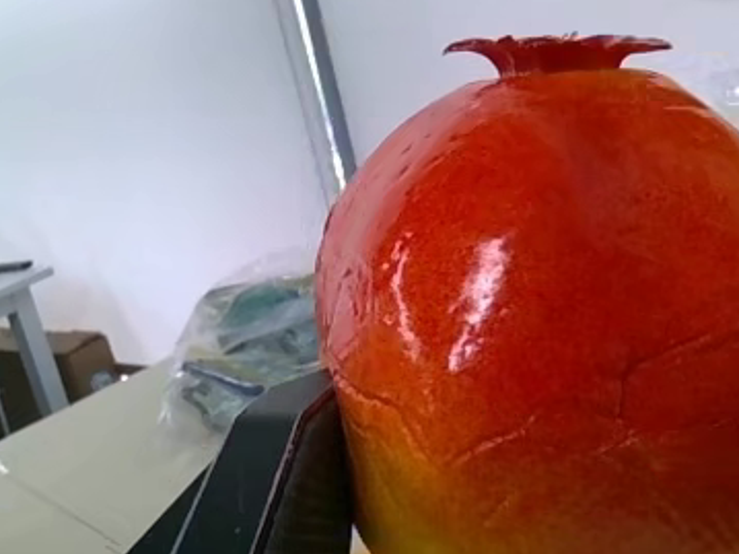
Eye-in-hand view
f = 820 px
Order the surface at <215, 373> and the surface at <342, 542> by distance to the camera: which is closest?
surface at <342, 542>
How far into the scene is the surface at <663, 188>, counting from the camera? Give it in centimetres. Digits only.
7.5
does the surface at <383, 499> exceed 5 cm in distance from the camera
(Y/N)
Y
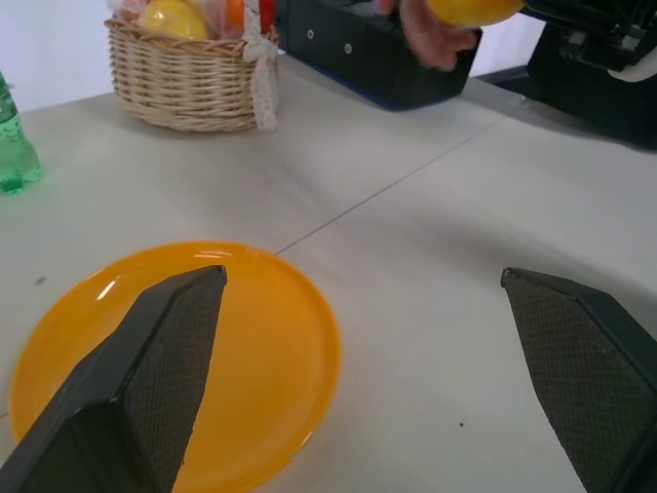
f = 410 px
Order the surface at <617, 387> and the surface at <355, 369> by distance to the camera: which is closest?
surface at <617, 387>
How far into the scene is the surface at <374, 106>, counting from the camera? Give it in centimetres. Digits only.
61.6
does the surface at <115, 22> exceed 110 cm in distance from the camera
(Y/N)
N
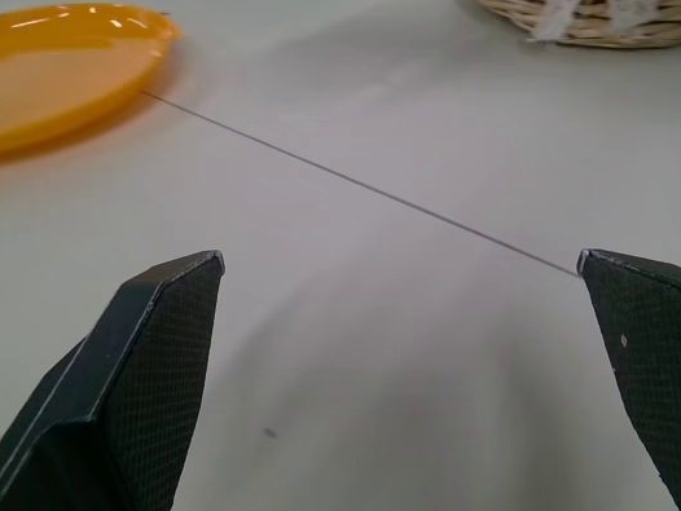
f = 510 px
Order the surface at <466, 351> and the surface at <487, 277> by distance to the camera: which is closest?
surface at <466, 351>
How far into the scene is the surface at <484, 65>, counting from the camera? Give it in centimetres. Digits only.
31.9
does the surface at <225, 172> exceed 10 cm in distance from the camera
(Y/N)
Y
